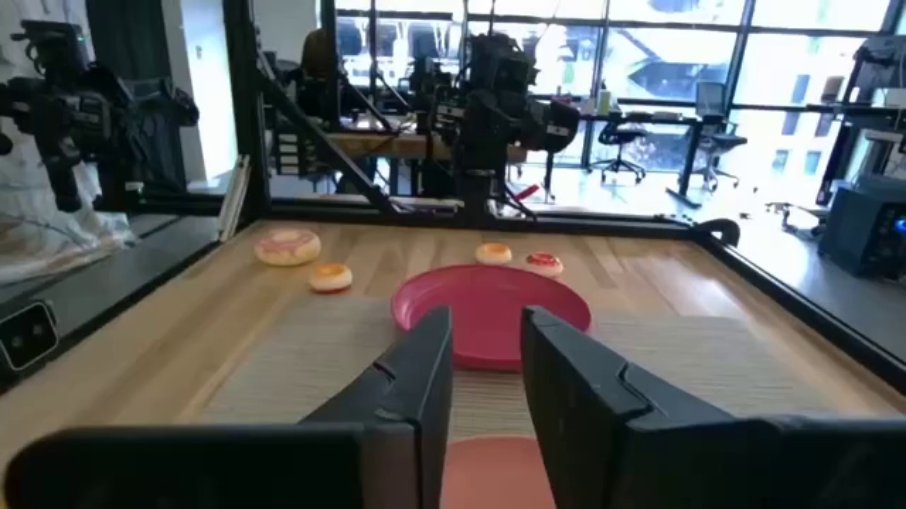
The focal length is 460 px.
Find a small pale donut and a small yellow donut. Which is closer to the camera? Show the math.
Small pale donut: pixel (288, 248), depth ≈ 58.7 cm
Small yellow donut: pixel (331, 275), depth ≈ 52.9 cm
Depths: 52.9 < 58.7
Closer: small yellow donut
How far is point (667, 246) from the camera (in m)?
0.715
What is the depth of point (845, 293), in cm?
267.0
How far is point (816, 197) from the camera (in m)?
3.572
